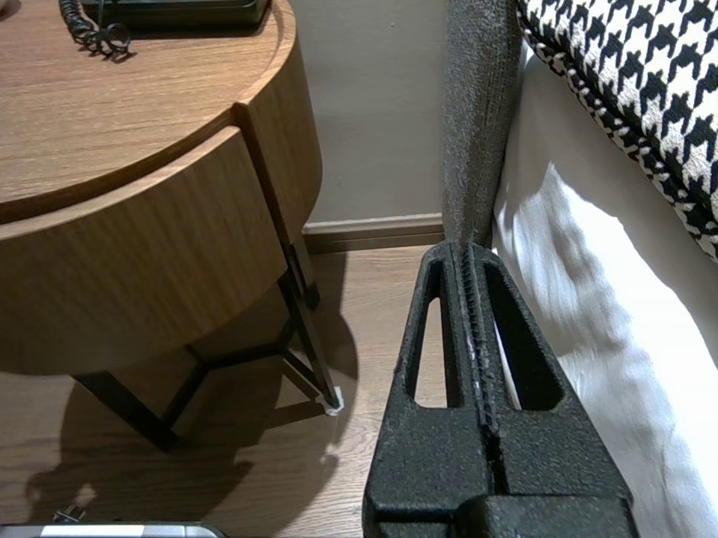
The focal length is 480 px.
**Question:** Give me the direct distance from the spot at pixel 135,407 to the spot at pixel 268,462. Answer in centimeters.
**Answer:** 21.9 cm

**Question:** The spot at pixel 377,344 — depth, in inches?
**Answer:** 35.8 in

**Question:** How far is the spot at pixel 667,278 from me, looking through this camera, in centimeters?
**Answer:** 25.0 cm

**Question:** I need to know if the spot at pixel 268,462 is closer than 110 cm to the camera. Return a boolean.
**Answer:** true

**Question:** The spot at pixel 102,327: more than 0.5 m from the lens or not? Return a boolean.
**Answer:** false

